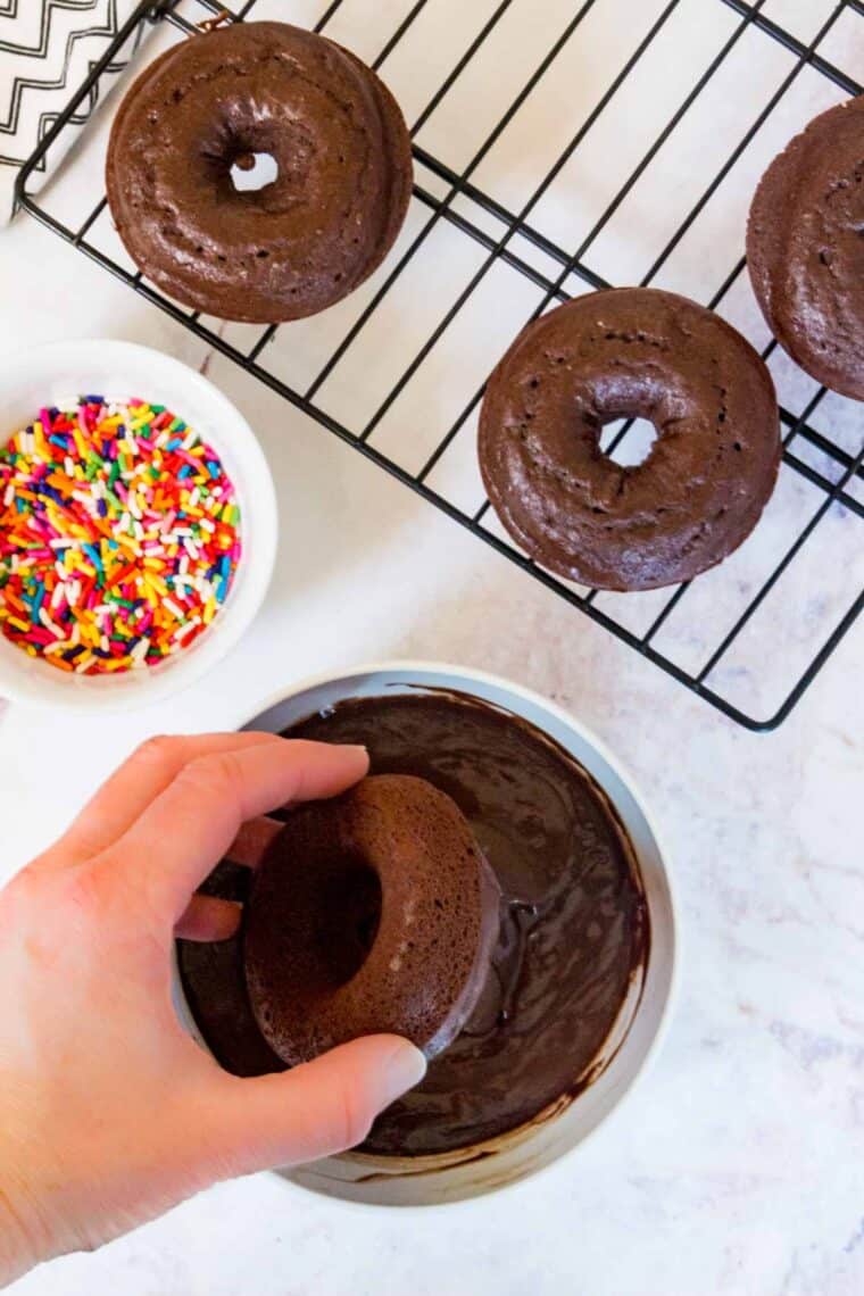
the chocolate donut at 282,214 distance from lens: 55.5 cm
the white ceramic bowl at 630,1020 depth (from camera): 56.1 cm
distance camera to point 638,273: 59.3 cm
